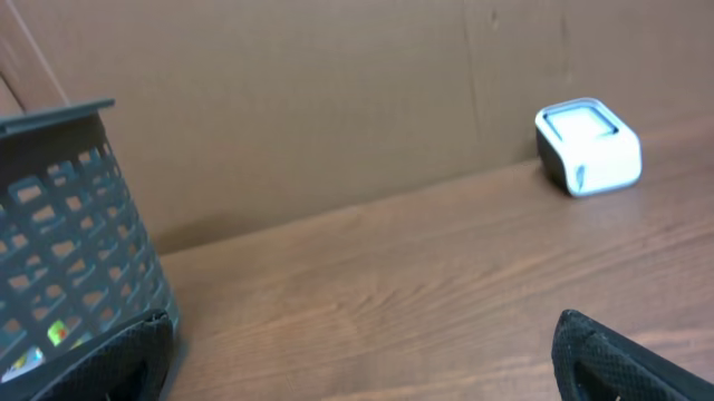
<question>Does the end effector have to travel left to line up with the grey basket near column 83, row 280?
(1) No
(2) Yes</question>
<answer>(2)</answer>
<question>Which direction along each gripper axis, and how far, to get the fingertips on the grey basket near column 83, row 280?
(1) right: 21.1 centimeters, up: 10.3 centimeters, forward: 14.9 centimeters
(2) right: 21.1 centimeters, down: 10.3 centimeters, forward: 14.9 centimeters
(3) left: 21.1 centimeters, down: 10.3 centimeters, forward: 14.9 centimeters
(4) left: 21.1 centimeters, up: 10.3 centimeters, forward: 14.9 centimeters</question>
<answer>(3)</answer>
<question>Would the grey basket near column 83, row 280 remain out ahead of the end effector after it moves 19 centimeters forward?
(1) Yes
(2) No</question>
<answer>(2)</answer>
